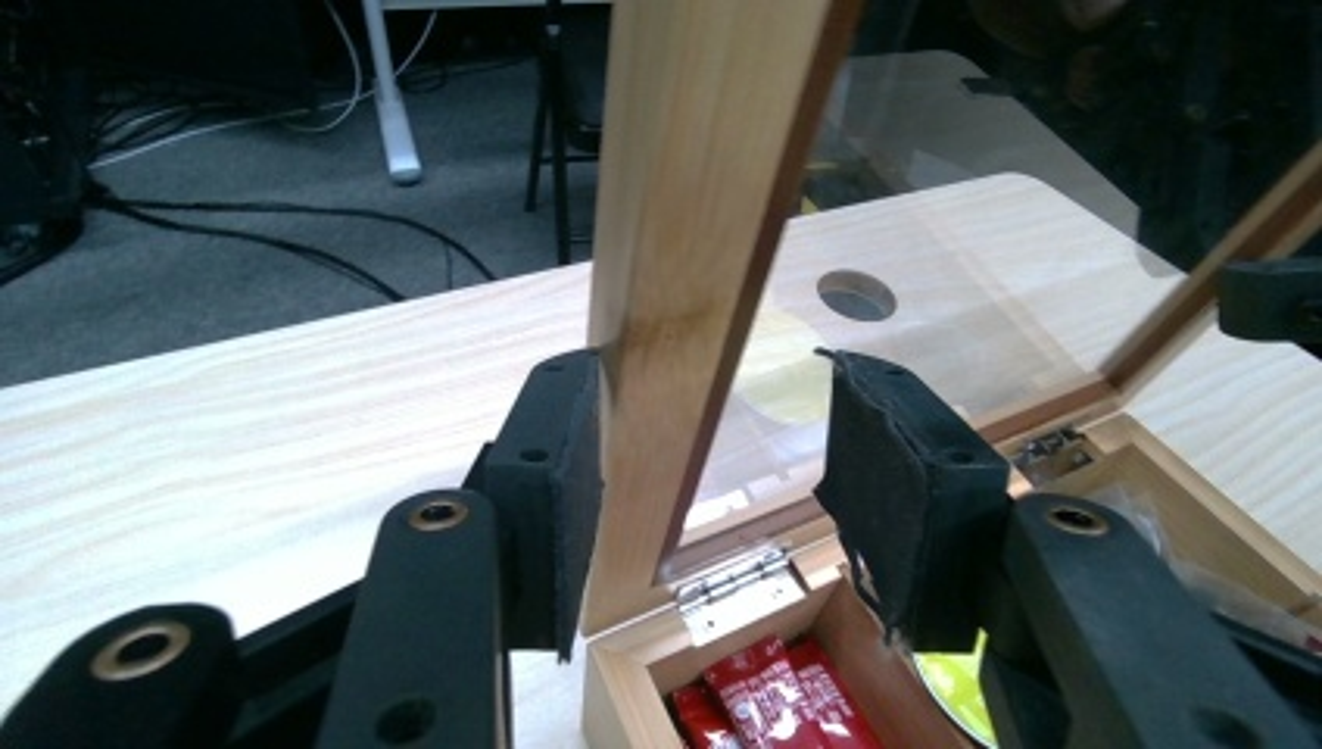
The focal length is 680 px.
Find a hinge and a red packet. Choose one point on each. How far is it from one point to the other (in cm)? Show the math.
Hinge: at (749, 588), depth ≈ 19.9 cm
Red packet: at (837, 713), depth ≈ 19.9 cm
Gap in the image plane ≈ 4.5 cm
Depth gap = 19.9 − 19.9 = 0.0 cm
Distance = √(gap in the image plane² + depth gap²) = √(4.5² + 0.0²) = 4.5 cm
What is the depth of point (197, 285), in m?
1.244
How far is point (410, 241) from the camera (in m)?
1.410
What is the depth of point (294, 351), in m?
0.341
